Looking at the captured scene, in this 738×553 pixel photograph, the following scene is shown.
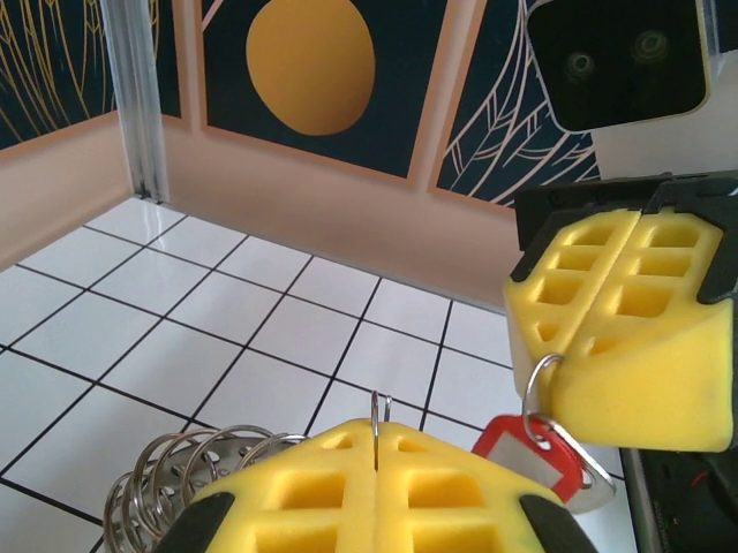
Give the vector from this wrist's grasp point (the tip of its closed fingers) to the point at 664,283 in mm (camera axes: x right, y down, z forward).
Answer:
(65, -33, 7)

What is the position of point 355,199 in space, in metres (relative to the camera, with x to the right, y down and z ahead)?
(-0.016, -0.116, 0.670)

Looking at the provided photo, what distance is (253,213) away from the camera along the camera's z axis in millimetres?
733

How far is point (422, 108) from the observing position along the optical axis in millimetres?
577

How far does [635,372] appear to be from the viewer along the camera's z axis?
3.59 inches

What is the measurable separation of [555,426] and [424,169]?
55.6cm

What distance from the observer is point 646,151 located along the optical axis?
0.148 meters

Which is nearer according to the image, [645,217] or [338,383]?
[645,217]

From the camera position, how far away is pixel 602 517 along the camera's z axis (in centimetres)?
40.0

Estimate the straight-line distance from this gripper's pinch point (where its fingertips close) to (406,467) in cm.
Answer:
2.3

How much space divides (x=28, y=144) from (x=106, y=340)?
0.273 meters

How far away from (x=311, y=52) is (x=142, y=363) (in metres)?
0.422

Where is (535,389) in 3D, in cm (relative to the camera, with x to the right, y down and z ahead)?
(3.6, 2.4, 9.7)

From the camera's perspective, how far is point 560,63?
0.135 metres

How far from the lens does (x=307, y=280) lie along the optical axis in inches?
23.42

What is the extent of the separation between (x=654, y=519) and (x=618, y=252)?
0.408 m

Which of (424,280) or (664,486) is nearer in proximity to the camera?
(664,486)

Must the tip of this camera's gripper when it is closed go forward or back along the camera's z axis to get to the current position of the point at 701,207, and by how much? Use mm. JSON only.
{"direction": "forward", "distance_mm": 20}

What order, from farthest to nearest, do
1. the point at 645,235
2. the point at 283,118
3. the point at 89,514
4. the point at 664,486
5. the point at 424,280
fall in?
the point at 424,280 > the point at 283,118 > the point at 664,486 > the point at 89,514 > the point at 645,235

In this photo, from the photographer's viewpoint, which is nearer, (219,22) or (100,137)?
(219,22)

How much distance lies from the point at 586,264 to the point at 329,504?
88mm

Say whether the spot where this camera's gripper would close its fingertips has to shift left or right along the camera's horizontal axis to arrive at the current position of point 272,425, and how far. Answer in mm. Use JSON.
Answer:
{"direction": "left", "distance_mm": 88}

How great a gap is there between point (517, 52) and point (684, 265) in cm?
49.2

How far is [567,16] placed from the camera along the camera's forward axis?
126mm

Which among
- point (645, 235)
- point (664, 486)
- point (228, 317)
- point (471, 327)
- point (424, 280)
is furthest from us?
point (424, 280)

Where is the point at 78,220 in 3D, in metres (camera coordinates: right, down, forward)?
(-0.398, -0.081, 0.625)

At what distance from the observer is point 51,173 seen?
1.903ft
